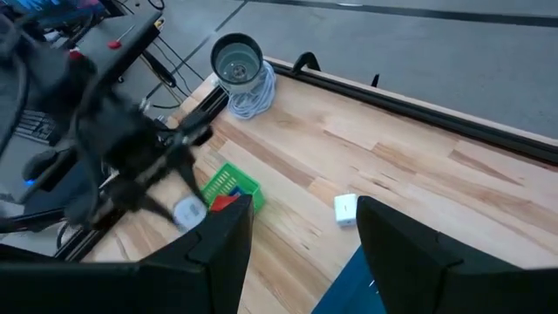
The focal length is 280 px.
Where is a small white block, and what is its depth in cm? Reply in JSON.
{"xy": [345, 201], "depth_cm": 46.8}
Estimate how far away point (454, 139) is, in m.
0.48
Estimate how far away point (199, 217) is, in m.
0.30
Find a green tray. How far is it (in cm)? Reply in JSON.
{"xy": [229, 178], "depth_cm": 59.9}
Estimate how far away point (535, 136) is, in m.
0.42
